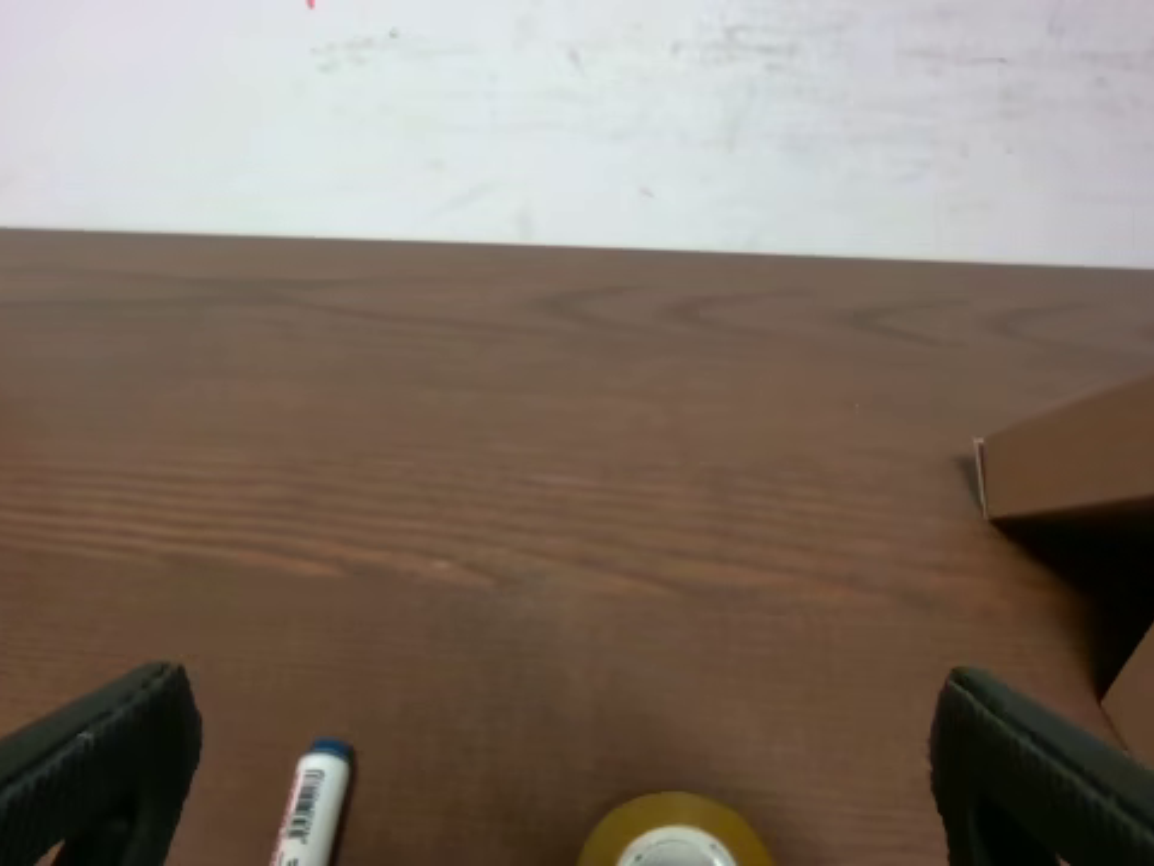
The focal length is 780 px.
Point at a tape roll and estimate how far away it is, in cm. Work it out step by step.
Position in the image: (671, 828)
Opposite edges: (595, 828), (751, 828)
Span in pixels = 751 − 595 = 156 px
Physical span ≈ 4.3 cm
Distance = focal length × physical span ÷ span in pixels = 780 × 4.3 ÷ 156 = 21.5 cm
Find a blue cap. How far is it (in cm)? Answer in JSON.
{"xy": [323, 746], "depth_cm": 24.0}
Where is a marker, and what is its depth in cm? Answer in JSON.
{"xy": [308, 802], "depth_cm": 22.3}
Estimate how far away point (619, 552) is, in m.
0.328
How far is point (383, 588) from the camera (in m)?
0.311
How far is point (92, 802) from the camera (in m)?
0.079
